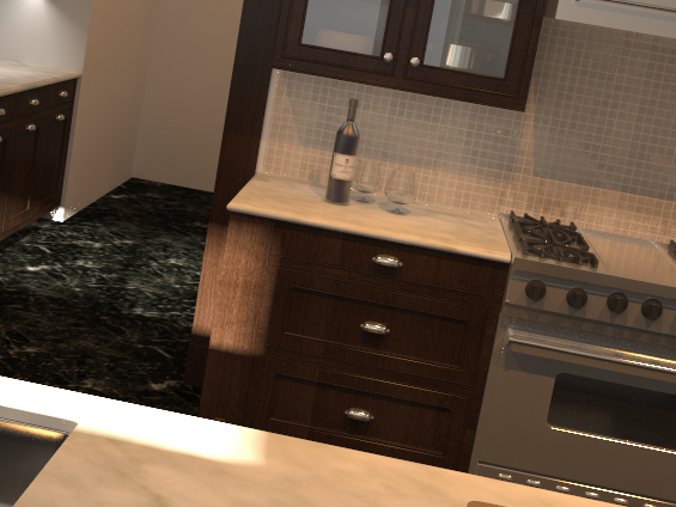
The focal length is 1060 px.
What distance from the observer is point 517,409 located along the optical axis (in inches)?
141

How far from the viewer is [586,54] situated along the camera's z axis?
3.88m

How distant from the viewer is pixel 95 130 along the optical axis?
21.5ft

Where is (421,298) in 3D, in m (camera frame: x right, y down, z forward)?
(0.27, 0.14, 3.52)

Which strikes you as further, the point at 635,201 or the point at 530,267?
the point at 635,201

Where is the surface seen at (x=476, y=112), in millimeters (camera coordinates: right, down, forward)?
(521, -528, 3958)

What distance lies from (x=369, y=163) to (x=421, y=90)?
0.33 meters

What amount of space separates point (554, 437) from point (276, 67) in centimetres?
155

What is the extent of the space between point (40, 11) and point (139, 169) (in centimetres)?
196

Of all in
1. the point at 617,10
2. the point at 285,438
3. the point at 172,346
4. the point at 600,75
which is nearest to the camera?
the point at 285,438

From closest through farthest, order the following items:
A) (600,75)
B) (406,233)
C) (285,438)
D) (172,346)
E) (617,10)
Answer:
(285,438)
(617,10)
(406,233)
(600,75)
(172,346)

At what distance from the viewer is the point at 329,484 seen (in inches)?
67.3

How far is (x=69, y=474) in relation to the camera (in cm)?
159

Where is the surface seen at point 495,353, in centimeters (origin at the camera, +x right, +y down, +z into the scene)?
(51, 32, 353)

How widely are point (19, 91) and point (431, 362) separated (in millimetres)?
2694

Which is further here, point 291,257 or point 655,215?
point 655,215

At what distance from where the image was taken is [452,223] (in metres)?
3.76

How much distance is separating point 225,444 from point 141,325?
3.15 meters

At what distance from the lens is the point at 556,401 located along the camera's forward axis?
357cm

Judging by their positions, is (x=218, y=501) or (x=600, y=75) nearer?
(x=218, y=501)

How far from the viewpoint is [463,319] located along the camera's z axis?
3.53m

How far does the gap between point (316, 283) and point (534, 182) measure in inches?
39.5

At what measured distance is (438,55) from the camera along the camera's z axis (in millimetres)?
3632
